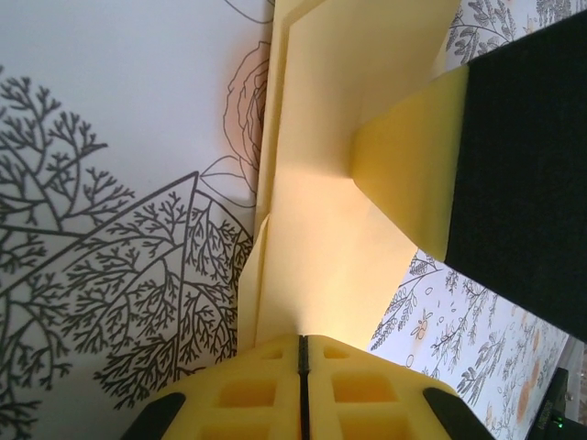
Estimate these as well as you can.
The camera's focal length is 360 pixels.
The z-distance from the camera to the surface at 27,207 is five centimetres.
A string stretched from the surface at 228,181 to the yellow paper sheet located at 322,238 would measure three centimetres.
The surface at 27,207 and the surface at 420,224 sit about seven centimetres from each other.
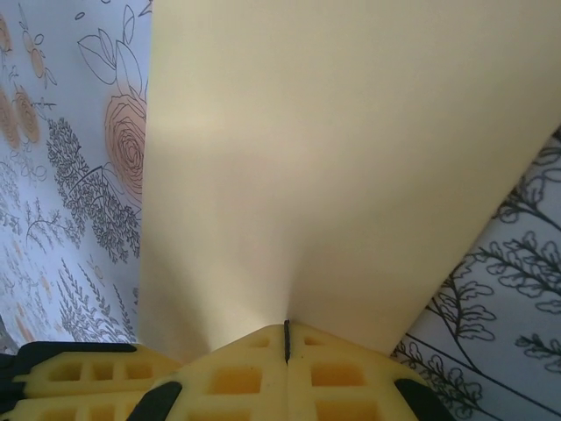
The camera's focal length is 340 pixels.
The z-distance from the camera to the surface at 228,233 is ten centimetres.
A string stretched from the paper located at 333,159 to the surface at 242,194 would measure three centimetres.
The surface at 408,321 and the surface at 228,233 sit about five centimetres from each other.
